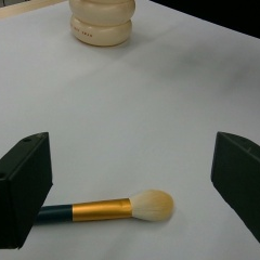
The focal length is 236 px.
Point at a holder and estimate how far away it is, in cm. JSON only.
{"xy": [102, 21], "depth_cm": 34.3}
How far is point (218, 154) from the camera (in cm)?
10.0
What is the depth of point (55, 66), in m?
0.330
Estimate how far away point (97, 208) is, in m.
0.182
